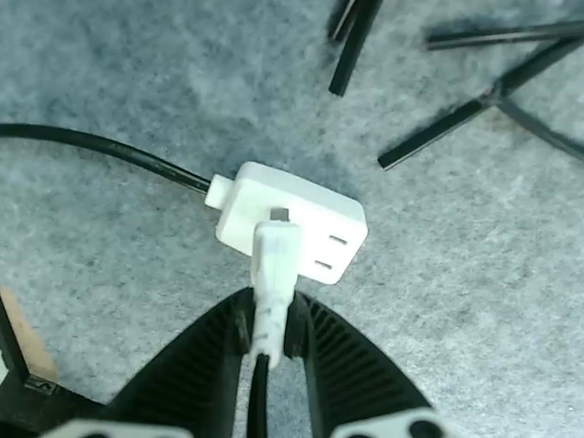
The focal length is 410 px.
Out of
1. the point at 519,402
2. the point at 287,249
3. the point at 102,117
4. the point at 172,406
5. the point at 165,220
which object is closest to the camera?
the point at 172,406

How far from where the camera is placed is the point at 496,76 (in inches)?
5.15

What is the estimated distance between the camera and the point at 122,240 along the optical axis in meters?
0.163

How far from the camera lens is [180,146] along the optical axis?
14.3cm

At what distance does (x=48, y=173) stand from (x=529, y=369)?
232 mm

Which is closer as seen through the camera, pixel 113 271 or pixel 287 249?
pixel 287 249

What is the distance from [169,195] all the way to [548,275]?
15.8 centimetres

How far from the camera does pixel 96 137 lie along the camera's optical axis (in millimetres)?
139

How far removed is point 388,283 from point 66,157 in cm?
13.3

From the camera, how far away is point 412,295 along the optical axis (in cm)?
17.9

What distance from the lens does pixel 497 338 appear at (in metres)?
0.195

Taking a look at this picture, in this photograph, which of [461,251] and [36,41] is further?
[461,251]

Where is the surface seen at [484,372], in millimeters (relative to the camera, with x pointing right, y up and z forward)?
(92, -77, 208)

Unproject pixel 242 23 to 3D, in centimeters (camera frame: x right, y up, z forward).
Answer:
(-1.8, 5.8, 12.2)

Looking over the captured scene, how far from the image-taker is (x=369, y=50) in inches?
4.99

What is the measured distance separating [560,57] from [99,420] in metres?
0.153

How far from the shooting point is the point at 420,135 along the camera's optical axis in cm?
14.1

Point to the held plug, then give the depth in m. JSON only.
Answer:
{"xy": [275, 265], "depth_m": 0.114}
